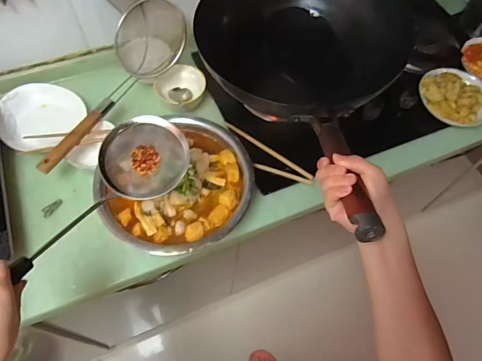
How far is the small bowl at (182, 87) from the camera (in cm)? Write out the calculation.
Endpoints: (153, 87), (206, 87)
True span ≈ 12.2 cm
Span in pixels = 206 - 153 = 53 px
Focal length ≈ 370 px
Depth = focal length × true span / span in pixels = 370 × 12.2 / 53 = 85.2 cm
